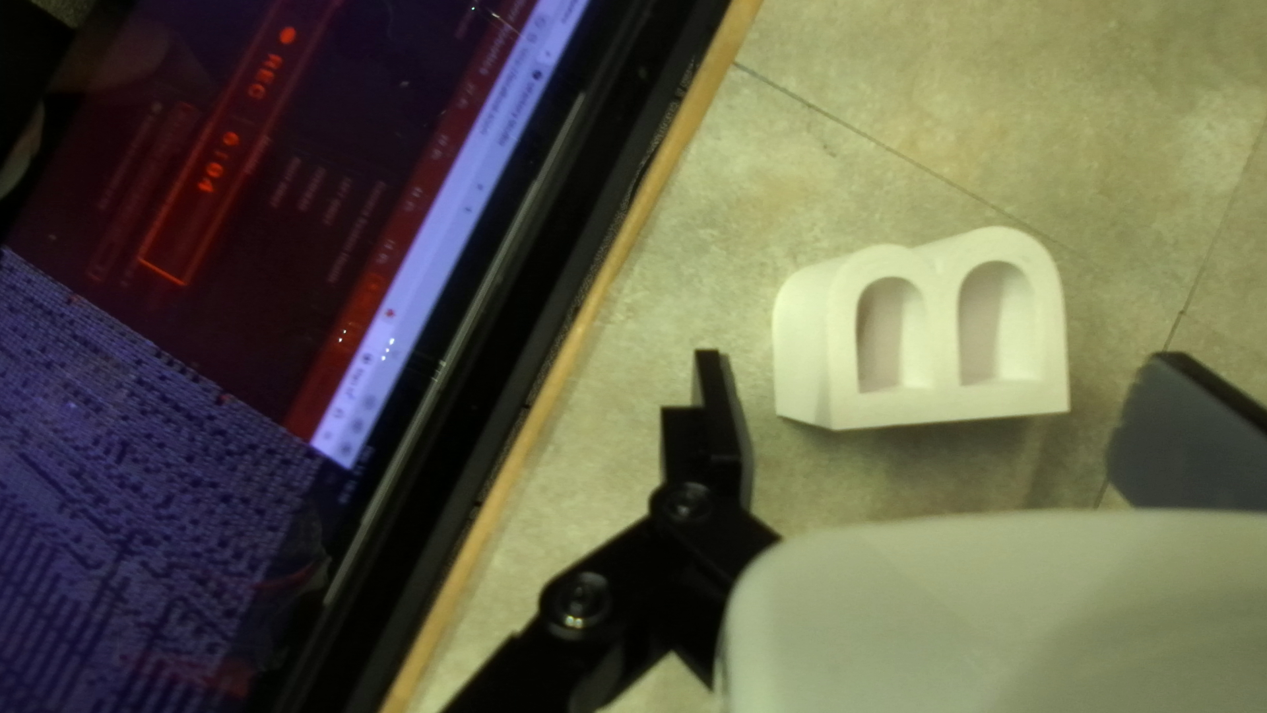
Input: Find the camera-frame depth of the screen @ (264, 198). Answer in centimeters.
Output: 21.3 centimeters
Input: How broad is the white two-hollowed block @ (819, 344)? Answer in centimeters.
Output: 4.3 centimeters
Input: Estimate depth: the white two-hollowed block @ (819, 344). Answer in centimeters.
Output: 17.7 centimeters
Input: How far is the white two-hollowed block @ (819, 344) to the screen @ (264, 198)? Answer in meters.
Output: 0.168 meters
